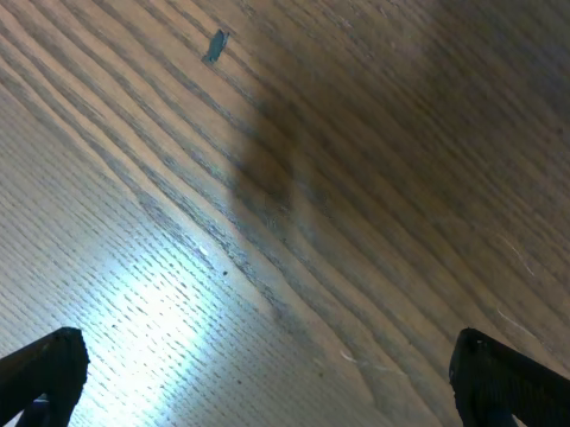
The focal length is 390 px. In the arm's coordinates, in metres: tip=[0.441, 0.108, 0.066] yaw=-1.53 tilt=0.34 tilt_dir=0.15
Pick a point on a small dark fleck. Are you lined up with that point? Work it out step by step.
Small dark fleck: at (220, 37)
Going straight down, the gripper lands at: (266, 267)
Error right in the picture ≈ -0.021 m
Error up in the picture ≈ 0.100 m
Picture right, in the arm's axes = (cos(yaw), sin(yaw)) = (cos(-1.53), sin(-1.53)) = (0.041, -0.999)
Picture up, in the arm's axes = (-sin(yaw), cos(yaw)) = (0.999, 0.041)
Move = error right * picture right + error up * picture up = -0.021 * (0.041, -0.999) + 0.100 * (0.999, 0.041) = (0.099, 0.025) m
New position = tip + move = (0.441, 0.108) + (0.099, 0.025) = (0.540, 0.133) m
Distance to move = sqrt(0.099^2 + 0.025^2) = 0.102 m
Lined up (within 0.02 m)? 0.102 >= 0.02, so no
